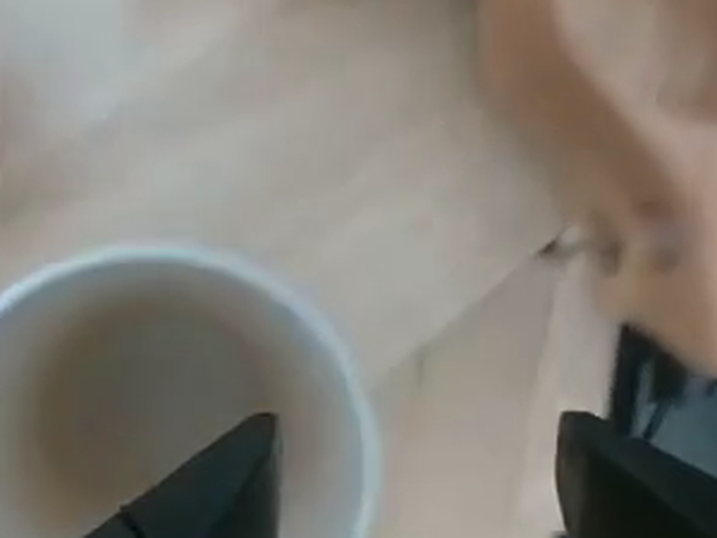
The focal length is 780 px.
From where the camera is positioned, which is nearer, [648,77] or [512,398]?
[648,77]

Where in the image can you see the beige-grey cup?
(137, 443)

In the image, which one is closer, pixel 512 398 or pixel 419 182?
pixel 419 182

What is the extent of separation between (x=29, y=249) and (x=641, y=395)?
33.7 centimetres

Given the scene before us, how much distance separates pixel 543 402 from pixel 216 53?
0.889ft

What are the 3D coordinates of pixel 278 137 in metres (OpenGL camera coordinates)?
(-0.026, 0.042, -0.253)

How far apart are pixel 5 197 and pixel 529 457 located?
0.304 metres

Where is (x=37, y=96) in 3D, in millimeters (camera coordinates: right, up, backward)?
(-97, 52, -235)

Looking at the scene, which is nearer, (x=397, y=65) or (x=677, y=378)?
(x=397, y=65)

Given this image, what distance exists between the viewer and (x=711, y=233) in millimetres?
213

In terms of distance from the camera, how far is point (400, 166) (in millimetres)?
262

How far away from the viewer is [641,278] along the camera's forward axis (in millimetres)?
240

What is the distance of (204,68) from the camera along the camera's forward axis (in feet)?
0.814

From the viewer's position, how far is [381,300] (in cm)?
25.8

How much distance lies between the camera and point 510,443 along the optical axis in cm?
42.0

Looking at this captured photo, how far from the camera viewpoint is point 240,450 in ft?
0.297

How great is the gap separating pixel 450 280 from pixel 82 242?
0.392 feet

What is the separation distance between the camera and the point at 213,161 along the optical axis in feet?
0.812
